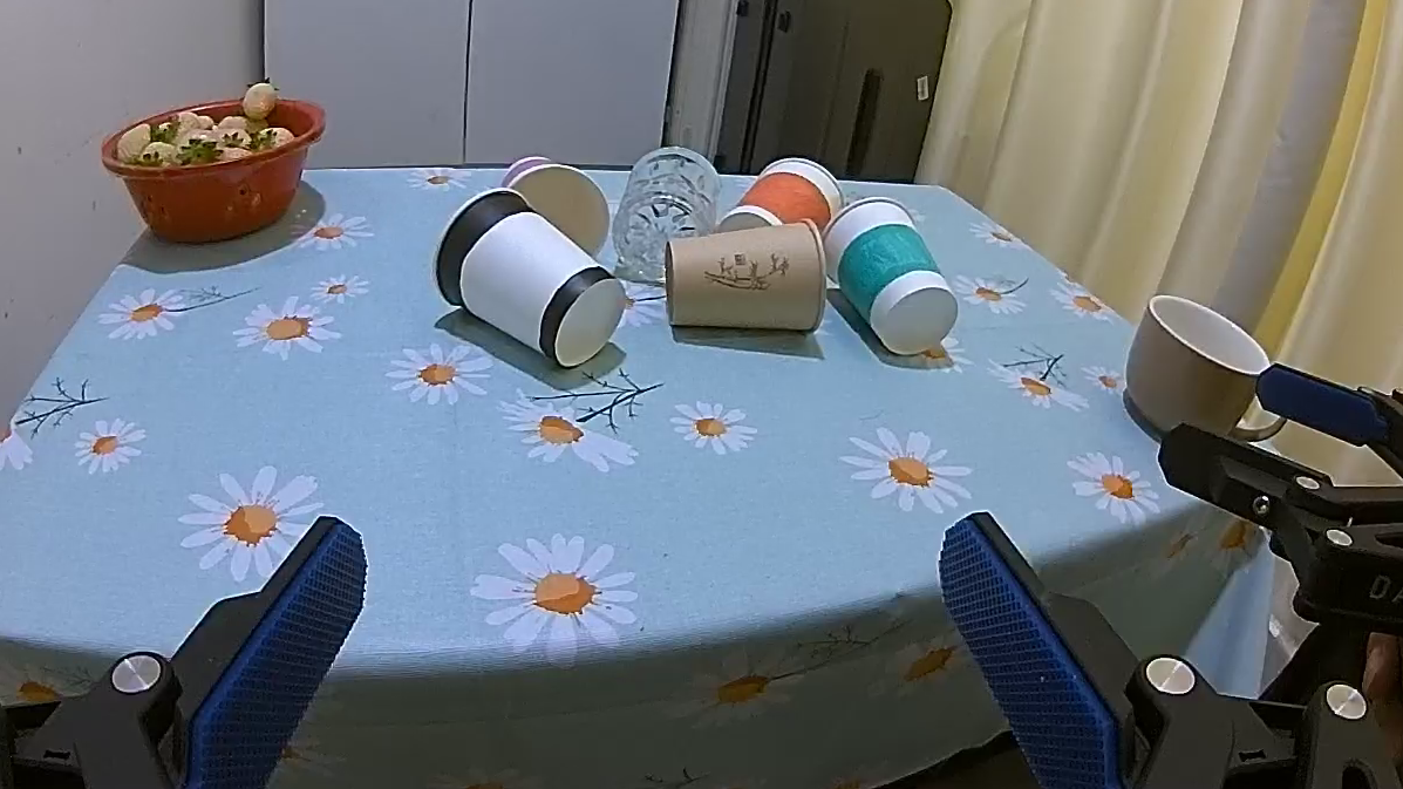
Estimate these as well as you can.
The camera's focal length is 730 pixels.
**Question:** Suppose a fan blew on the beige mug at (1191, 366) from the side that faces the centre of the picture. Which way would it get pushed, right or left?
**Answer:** Right.

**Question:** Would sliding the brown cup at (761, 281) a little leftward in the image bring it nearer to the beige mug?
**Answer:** No.

